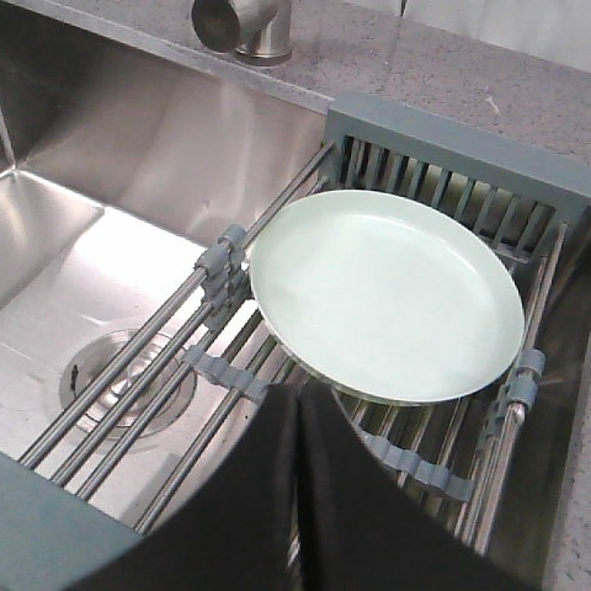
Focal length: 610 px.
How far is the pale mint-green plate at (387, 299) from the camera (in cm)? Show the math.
True size: about 16.9 cm
Edges: (271, 222), (500, 374)
Size in the image = sqrt((500 - 271)^2 + (374 - 222)^2) = 275 px
Distance = focal length * true size / size in the image = 610 * 16.9 / 275 = 37.5 cm
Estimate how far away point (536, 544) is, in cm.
25.0
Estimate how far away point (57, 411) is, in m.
0.479
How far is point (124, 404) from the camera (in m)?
0.290
